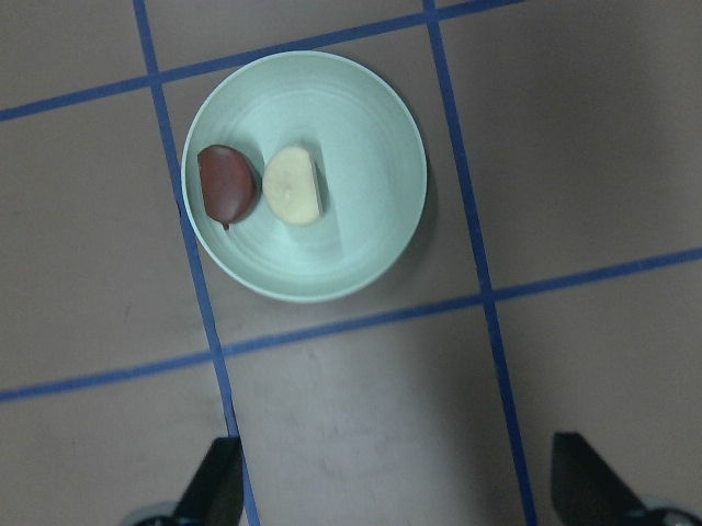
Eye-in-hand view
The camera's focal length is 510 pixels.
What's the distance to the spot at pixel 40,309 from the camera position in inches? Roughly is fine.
18
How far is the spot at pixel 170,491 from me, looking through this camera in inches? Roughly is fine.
18
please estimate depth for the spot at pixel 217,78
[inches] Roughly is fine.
17
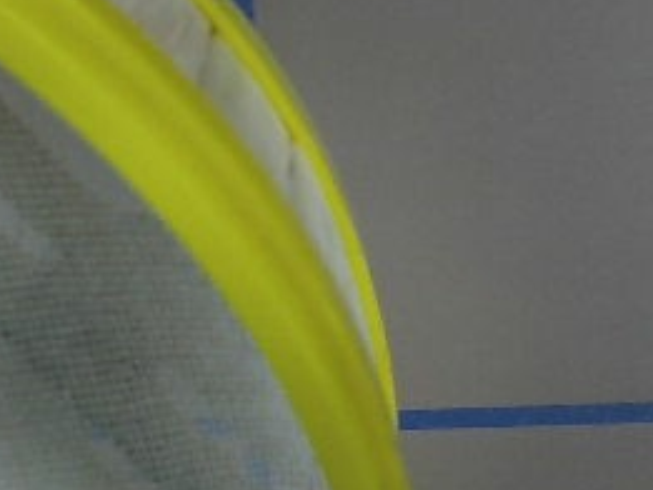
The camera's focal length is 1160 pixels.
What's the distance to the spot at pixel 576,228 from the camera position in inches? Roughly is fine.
19
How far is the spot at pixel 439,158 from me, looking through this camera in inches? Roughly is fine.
18
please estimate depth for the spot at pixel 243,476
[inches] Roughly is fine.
7
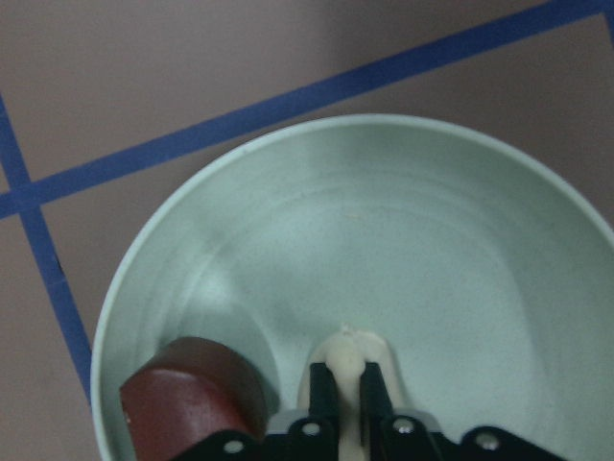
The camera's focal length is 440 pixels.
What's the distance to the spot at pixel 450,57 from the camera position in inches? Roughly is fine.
7
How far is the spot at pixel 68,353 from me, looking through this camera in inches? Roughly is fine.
7
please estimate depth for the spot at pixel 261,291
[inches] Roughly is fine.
7
